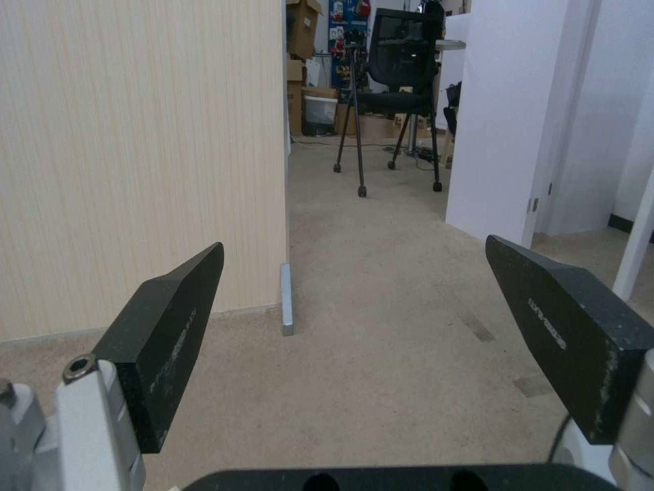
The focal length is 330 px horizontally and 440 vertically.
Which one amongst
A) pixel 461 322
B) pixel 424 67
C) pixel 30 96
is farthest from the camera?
pixel 424 67

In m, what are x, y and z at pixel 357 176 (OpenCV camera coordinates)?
(0.191, -0.371, 2.318)

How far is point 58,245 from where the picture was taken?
0.856 meters

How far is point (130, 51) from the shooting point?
30.33 inches

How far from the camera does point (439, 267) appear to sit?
4.340ft

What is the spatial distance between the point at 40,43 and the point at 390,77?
66.42 inches

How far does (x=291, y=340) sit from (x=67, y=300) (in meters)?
0.626

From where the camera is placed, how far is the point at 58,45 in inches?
28.82

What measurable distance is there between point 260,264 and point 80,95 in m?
0.546

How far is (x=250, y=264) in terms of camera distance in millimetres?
1012

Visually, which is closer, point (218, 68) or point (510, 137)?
point (218, 68)

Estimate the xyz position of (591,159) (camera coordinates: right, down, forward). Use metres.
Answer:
(1.164, -0.295, 1.467)

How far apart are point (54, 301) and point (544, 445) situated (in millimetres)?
1239

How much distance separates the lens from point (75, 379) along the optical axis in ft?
0.237

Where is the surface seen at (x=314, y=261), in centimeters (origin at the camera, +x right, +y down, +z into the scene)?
(-6.1, 4.2, 131.8)

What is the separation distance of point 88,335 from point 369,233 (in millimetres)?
1093

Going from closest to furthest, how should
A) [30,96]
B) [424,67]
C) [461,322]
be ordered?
[30,96], [461,322], [424,67]

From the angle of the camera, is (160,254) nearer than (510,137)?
Yes

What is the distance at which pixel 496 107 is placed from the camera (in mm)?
1379

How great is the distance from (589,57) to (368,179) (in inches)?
49.99

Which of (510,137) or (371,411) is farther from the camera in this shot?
(510,137)

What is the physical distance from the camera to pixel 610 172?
1520 mm

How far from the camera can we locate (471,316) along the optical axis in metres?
1.067
